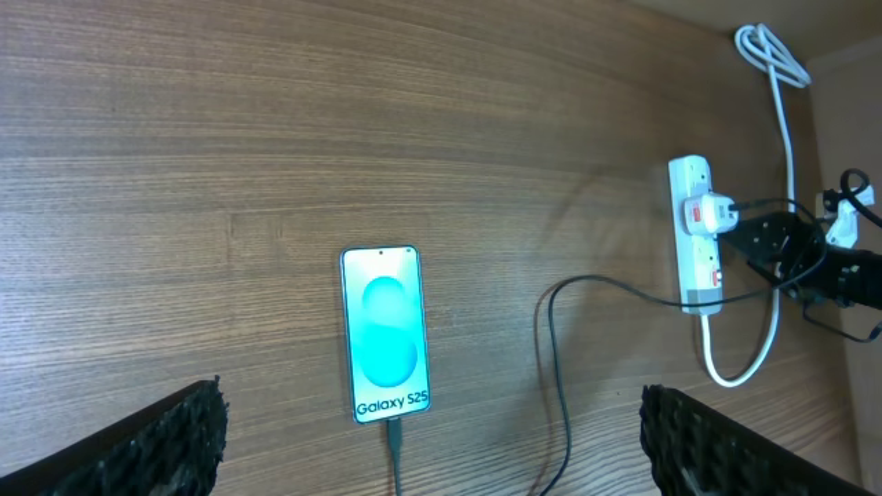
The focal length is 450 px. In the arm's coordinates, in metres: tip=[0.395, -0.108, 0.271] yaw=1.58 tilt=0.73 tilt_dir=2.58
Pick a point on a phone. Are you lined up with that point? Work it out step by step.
Phone: pixel (383, 316)
Going straight down, the gripper lands at: (278, 336)
Error right in the image: about 0.084 m
Error up in the image: about 0.017 m
Image right, in the arm's axes = (cos(yaw), sin(yaw)) = (cos(1.58), sin(1.58)) = (-0.009, 1.000)
Image up, in the arm's axes = (-sin(yaw), cos(yaw)) = (-1.000, -0.009)
Move = error right * image right + error up * image up = 0.084 * (-0.009, 1.000) + 0.017 * (-1.000, -0.009) = (-0.018, 0.084) m
Target = tip + move = (0.395, -0.108) + (-0.018, 0.084) = (0.377, -0.024) m
Distance to move = sqrt((-0.018)^2 + 0.084^2) = 0.086 m
Lined up (within 0.02 m)? 0.086 >= 0.02, so no
